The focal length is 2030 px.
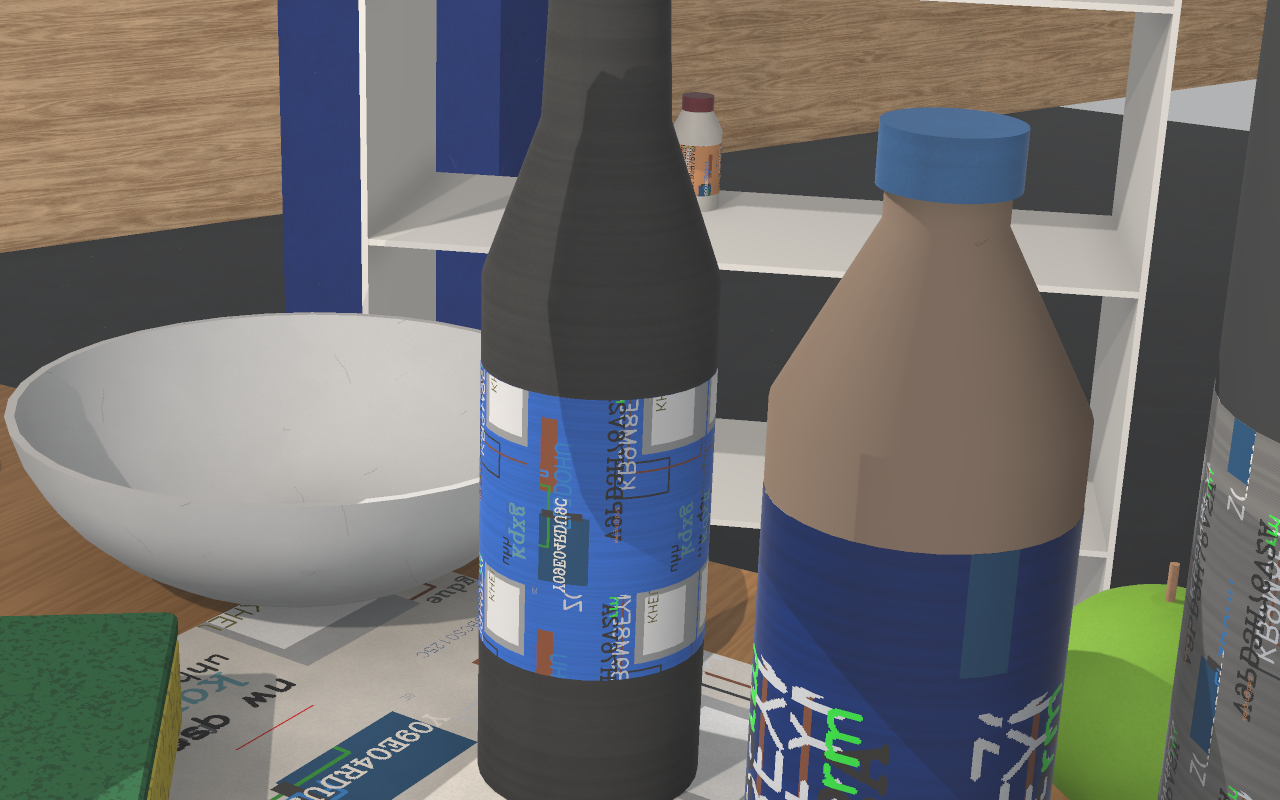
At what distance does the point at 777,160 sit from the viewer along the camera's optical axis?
167.09 inches

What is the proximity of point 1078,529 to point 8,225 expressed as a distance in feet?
10.457

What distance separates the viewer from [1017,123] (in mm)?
406

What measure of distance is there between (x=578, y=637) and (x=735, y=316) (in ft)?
8.828

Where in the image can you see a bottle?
(922, 499)

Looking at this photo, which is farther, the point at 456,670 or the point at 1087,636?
the point at 456,670

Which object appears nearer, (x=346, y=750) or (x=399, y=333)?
(x=346, y=750)

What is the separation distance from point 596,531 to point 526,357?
0.047m

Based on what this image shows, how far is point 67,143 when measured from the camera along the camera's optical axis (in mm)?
3399

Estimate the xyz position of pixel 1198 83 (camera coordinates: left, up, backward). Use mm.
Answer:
(-1439, 815, -5217)

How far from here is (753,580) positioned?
668 mm

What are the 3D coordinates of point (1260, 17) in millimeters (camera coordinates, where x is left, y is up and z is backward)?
(-1623, 1000, -5297)

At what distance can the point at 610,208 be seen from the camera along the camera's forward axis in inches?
18.82

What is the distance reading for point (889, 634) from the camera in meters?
0.407

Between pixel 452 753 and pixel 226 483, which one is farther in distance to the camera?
pixel 226 483

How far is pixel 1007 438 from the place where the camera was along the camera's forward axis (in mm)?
396

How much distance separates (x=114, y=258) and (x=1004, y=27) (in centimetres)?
227.2

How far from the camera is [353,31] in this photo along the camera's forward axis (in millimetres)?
2693
